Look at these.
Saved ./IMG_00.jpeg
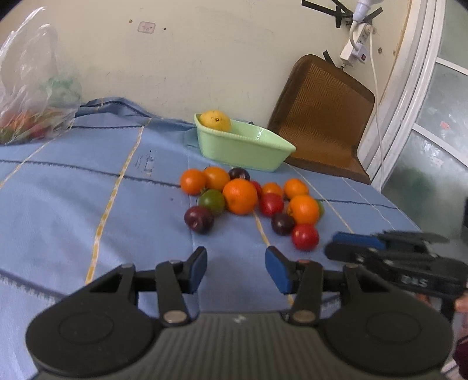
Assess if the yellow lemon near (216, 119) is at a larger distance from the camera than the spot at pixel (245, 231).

Yes.

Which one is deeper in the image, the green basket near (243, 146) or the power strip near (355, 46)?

The power strip.

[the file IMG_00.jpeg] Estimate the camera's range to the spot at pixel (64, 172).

7.6 in.

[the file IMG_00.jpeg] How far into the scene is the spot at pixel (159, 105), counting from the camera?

16.6 in.

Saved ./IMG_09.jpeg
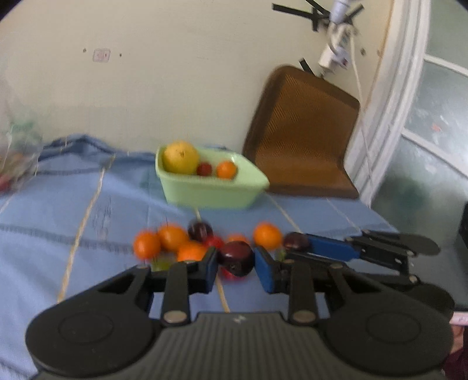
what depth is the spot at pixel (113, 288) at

2.9 in.

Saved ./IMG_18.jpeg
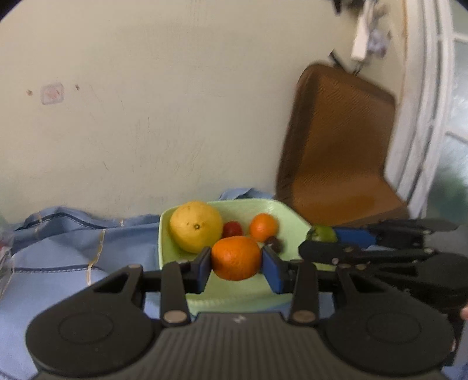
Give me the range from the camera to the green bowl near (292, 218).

11.2 in.

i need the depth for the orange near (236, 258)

5.1 in.

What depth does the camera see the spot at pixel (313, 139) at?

13.5 in.

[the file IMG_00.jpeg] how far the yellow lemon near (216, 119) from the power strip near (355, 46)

15.9 in.

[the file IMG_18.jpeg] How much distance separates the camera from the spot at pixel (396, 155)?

19.5 in.

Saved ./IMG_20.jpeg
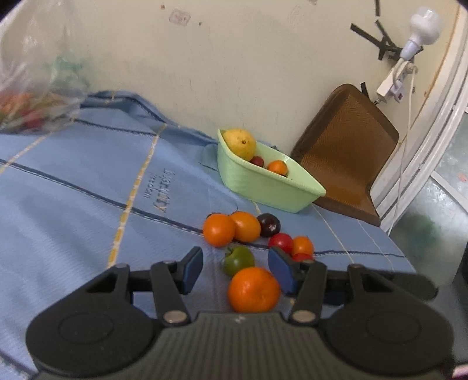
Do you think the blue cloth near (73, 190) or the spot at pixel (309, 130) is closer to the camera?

The blue cloth near (73, 190).

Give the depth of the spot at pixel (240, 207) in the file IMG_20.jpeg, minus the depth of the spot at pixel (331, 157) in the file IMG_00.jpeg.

-12.3 in.

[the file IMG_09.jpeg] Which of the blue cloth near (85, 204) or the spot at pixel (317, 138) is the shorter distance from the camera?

The blue cloth near (85, 204).

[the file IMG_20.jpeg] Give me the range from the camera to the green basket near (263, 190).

11.4 in.

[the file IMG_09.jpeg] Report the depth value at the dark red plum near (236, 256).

5.3 in.

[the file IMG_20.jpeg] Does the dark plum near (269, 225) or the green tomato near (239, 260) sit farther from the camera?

The dark plum.

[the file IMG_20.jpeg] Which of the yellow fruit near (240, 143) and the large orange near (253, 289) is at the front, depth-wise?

The large orange.

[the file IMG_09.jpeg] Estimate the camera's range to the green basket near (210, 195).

11.9 in.

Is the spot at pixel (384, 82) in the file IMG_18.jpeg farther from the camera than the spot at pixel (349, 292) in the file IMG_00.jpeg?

Yes.

